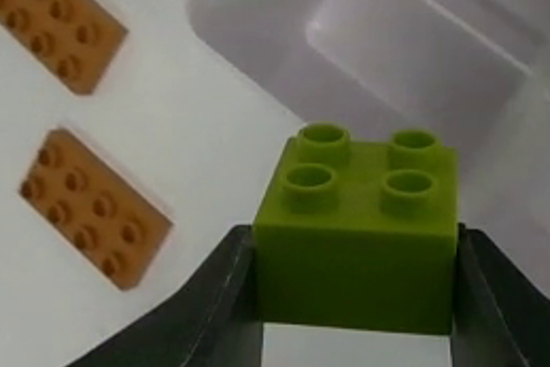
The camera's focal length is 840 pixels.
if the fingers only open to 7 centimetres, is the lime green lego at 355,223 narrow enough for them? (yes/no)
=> Yes.
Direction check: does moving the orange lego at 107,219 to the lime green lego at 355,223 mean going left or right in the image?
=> Right.
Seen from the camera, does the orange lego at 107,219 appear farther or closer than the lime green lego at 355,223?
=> Farther.
